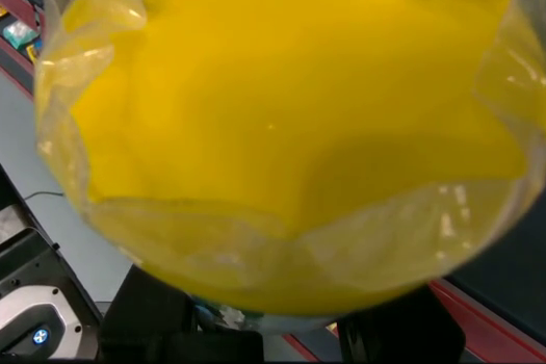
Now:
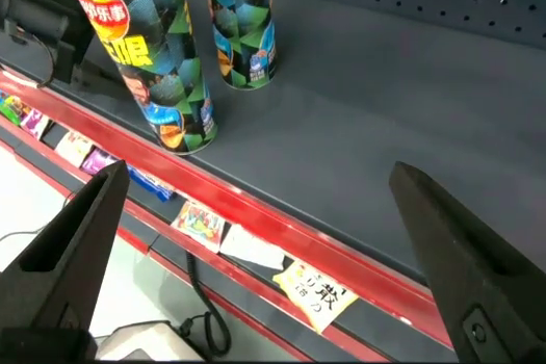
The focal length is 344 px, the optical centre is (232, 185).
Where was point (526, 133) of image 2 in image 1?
out of view
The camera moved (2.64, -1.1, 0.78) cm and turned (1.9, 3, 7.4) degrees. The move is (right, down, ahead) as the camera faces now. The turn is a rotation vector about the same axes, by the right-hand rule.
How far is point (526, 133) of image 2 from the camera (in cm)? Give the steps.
Match in image 1: out of view, so can't triangulate
Depth by eye ≈ 31.0 cm
